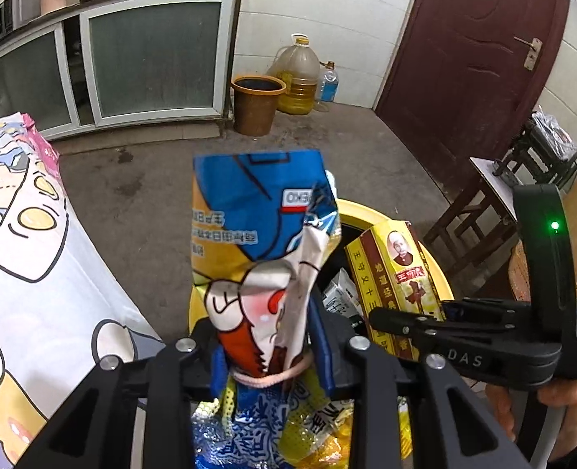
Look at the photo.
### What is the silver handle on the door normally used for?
It is used for opening and closing the door.

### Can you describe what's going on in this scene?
A black gripper is holding a colourful, crumpled package above a yellow-rimmed container that has other packaging in it. Around it are a cloth with a cartoon print, a grey floor, some cabinets and a dark red door. A hand is partly visible at the right edge, by the gripper.

### Depth comparison between the box at (394, 278) and the oil jug at (300, 78): which is farther?
I'd go with the oil jug.

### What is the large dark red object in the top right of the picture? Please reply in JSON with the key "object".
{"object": "door"}

### Less than 500 mm between the lens and the bin at (356, 211)? Yes or no?
Yes.

